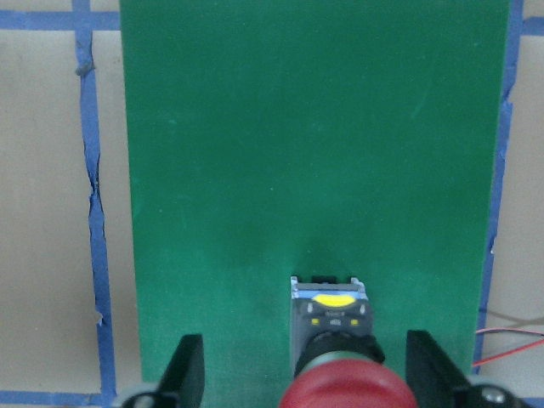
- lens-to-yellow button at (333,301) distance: 16 cm.
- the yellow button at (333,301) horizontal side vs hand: Right.
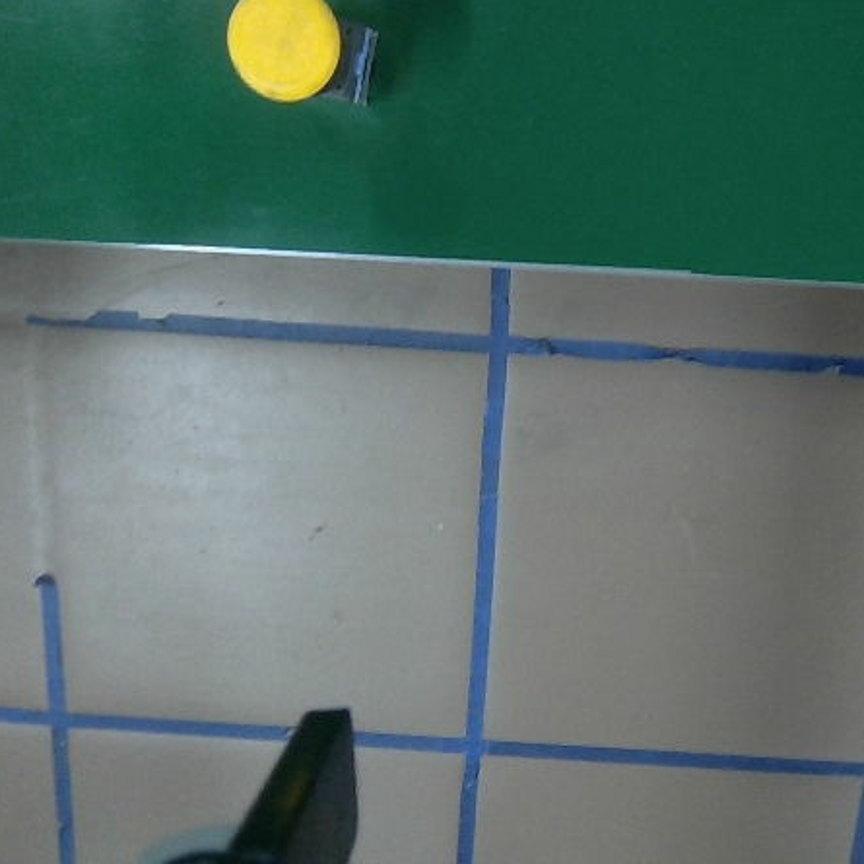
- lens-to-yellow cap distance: 33 cm.
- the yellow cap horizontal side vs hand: Left.
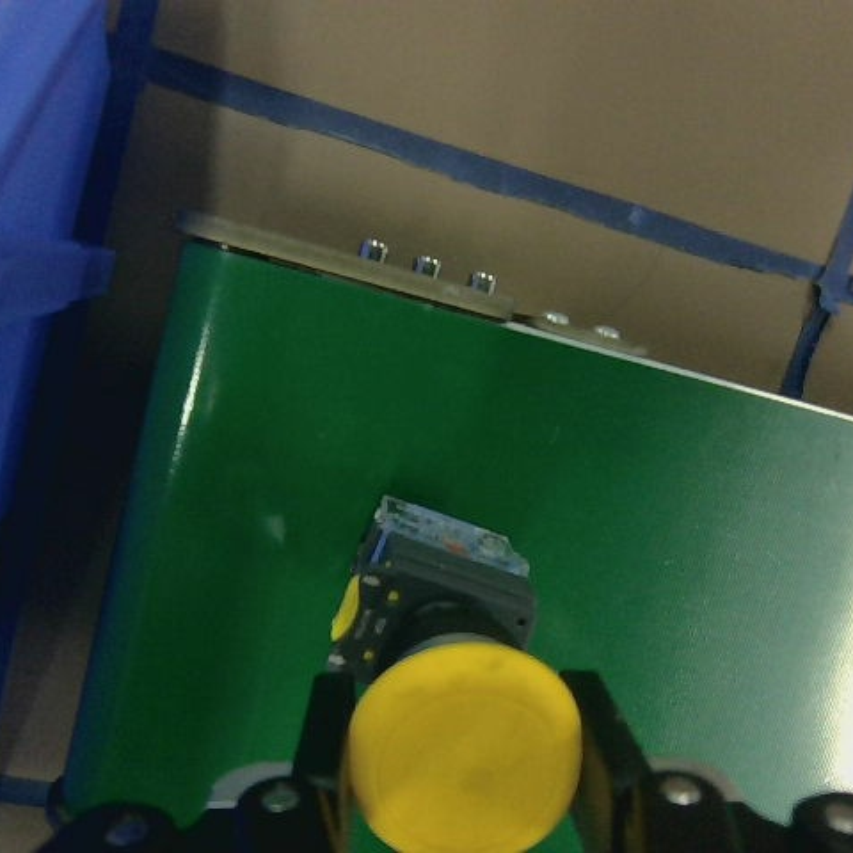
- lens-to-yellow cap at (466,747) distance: 13 cm.
